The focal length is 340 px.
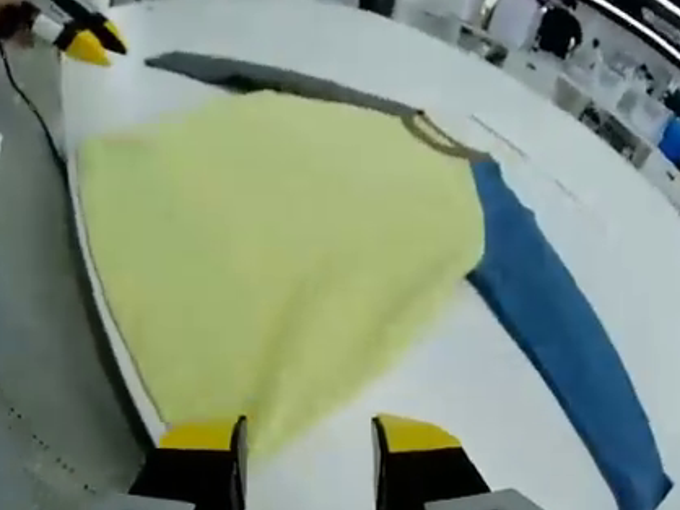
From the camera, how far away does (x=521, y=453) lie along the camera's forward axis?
0.174 metres

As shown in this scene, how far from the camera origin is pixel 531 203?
0.376m

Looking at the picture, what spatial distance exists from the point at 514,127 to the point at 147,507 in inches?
27.25

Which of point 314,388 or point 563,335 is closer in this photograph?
point 314,388

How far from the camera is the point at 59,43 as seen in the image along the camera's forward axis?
0.207m

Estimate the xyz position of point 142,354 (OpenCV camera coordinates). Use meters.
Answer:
(-0.115, 0.059, 0.173)

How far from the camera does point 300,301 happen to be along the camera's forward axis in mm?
221

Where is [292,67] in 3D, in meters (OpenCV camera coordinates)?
(-0.075, -0.320, 0.521)

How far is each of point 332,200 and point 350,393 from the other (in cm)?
16.9

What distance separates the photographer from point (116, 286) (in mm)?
198

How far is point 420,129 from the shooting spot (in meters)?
0.428

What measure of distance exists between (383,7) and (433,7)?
433 mm

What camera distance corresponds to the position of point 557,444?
0.181m

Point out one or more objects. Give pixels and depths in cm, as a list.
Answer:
- blue sleeve [568, 348]: 23.7 cm
- grey sleeve [259, 77]: 46.3 cm

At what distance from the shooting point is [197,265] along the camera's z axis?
22.4 centimetres

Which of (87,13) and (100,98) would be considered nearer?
(87,13)

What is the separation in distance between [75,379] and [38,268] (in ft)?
0.363

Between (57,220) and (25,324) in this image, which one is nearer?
(25,324)
